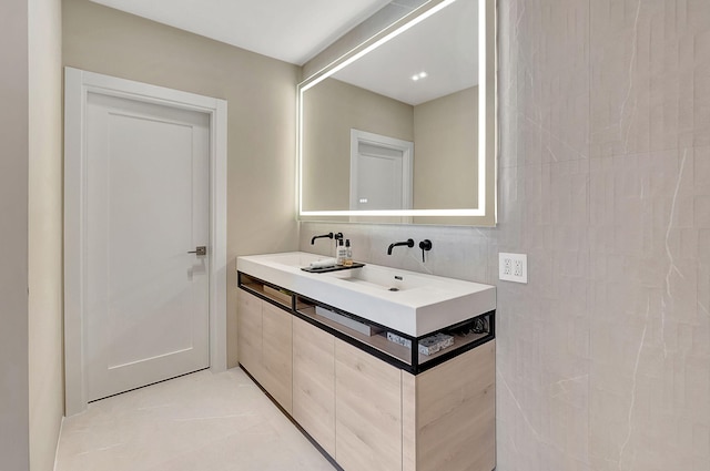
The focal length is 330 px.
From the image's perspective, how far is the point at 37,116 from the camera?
4.10 feet

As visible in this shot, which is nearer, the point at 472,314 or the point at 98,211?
the point at 472,314

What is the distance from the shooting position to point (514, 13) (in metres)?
1.50

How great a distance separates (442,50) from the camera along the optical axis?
1.82 m

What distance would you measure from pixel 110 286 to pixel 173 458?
49.1 inches

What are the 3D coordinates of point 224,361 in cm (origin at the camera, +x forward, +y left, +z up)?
(270, 106, -102)

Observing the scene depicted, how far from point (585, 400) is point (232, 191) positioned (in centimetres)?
255

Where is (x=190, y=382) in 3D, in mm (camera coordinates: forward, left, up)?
(2514, 1241, -1112)

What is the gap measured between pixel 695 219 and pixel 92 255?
3.09 m

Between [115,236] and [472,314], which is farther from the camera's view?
[115,236]

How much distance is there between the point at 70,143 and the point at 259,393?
6.65 feet

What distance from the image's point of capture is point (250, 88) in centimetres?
276

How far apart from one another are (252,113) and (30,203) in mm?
1902

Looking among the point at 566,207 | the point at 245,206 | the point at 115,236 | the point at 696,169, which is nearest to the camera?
the point at 696,169

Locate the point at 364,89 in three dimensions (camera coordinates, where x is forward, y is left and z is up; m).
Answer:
(2.36, -0.07, 1.04)

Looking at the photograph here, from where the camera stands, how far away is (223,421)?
2045 millimetres

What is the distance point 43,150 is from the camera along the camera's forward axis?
1.42 meters

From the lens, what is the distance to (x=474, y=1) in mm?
1636

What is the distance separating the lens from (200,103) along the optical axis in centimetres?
252

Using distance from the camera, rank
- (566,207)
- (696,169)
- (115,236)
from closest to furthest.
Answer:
1. (696,169)
2. (566,207)
3. (115,236)

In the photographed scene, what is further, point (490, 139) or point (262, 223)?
point (262, 223)

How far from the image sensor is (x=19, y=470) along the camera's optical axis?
39.6 inches

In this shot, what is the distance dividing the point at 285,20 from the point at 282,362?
230 centimetres
